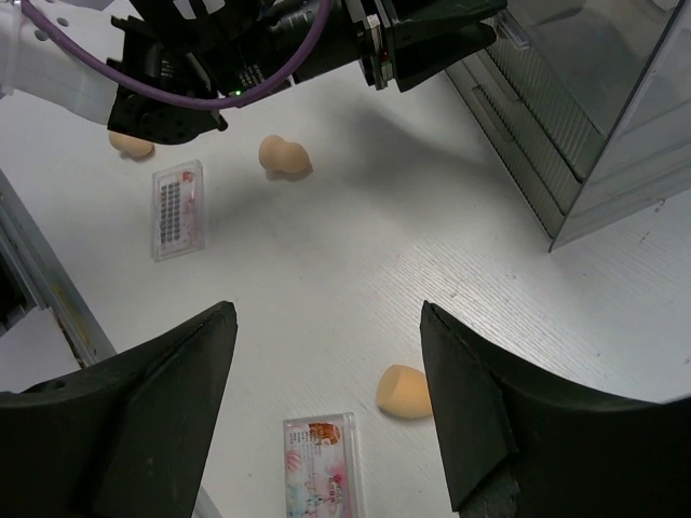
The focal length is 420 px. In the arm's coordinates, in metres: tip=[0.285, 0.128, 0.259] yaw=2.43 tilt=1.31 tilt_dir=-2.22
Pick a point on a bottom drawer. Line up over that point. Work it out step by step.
Bottom drawer: at (536, 193)
Where the gripper would land: (396, 389)
Error right in the picture ≈ 0.130 m
Error up in the picture ≈ 0.161 m
Picture right, in the arm's axes = (cos(yaw), sin(yaw)) = (cos(2.43), sin(2.43)) = (-0.757, 0.653)
Picture up, in the arm's axes = (-sin(yaw), cos(yaw)) = (-0.653, -0.757)
Move = error right × picture right + error up × picture up = 0.130 × (-0.757, 0.653) + 0.161 × (-0.653, -0.757) = (-0.204, -0.037) m
Goal = tip + move = (0.285, 0.128) + (-0.204, -0.037) = (0.081, 0.091) m
Length of the move = √((-0.204)² + (-0.037)²) = 0.207 m
Lined up before moving (within 0.02 m)? 0.207 ≥ 0.02, so no
